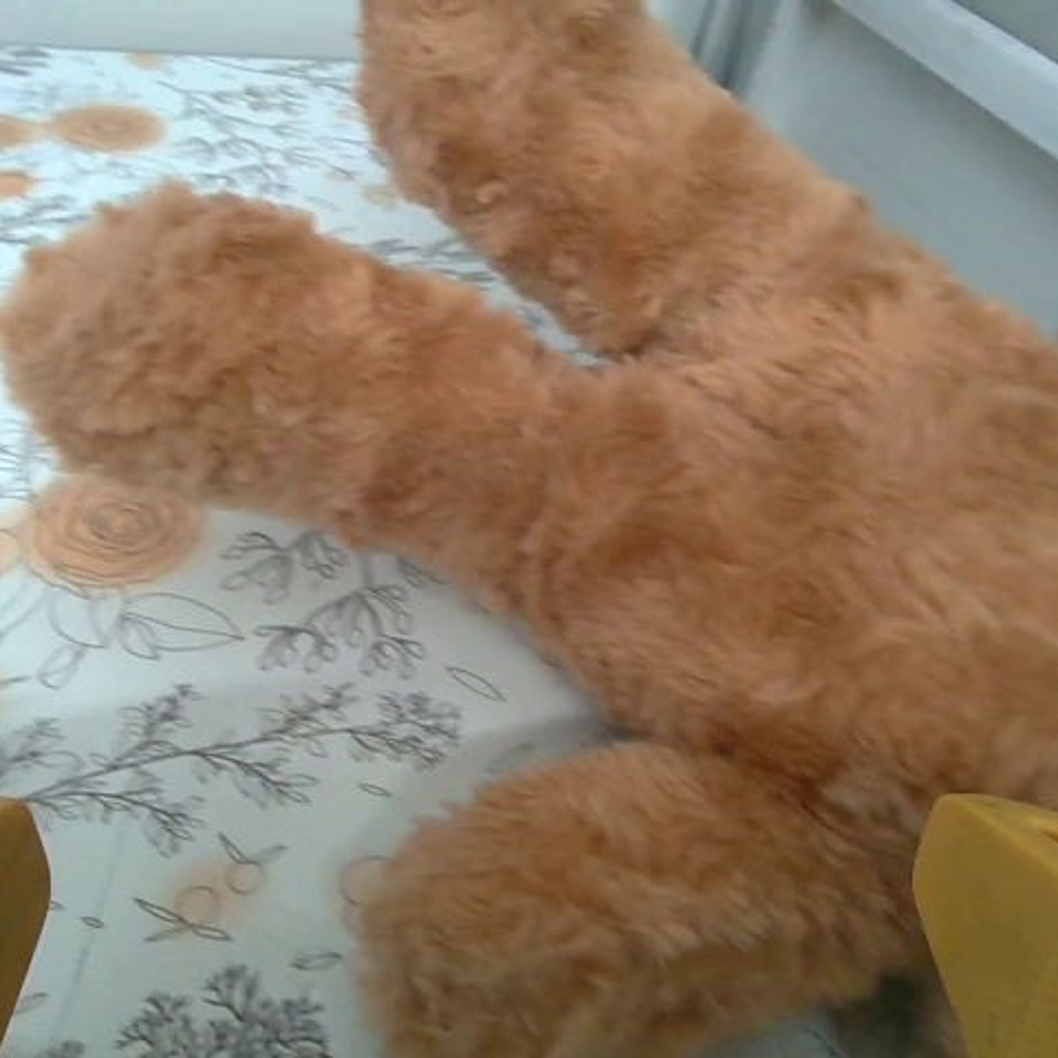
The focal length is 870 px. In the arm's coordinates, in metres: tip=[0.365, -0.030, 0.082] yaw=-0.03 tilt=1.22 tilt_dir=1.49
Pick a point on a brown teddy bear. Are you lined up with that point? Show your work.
Brown teddy bear: at (719, 552)
Where the gripper would land if lowered straight down: (445, 962)
Gap right in the picture: about 0.041 m
Gap up in the picture: about 0.056 m
Picture right, in the arm's axes = (cos(yaw), sin(yaw)) = (cos(-0.03), sin(-0.03)) = (1.000, -0.030)
Picture up, in the arm's axes = (-sin(yaw), cos(yaw)) = (0.030, 1.000)
Move = gap right * picture right + gap up * picture up = 0.041 * (1.000, -0.030) + 0.056 * (0.030, 1.000) = (0.043, 0.055) m
Goal = tip + move = (0.365, -0.030) + (0.043, 0.055) = (0.408, 0.025) m
Length of the move = sqrt(0.043^2 + 0.055^2) = 0.070 m
Lined up (within 0.02 m)? 0.070 >= 0.02, so no
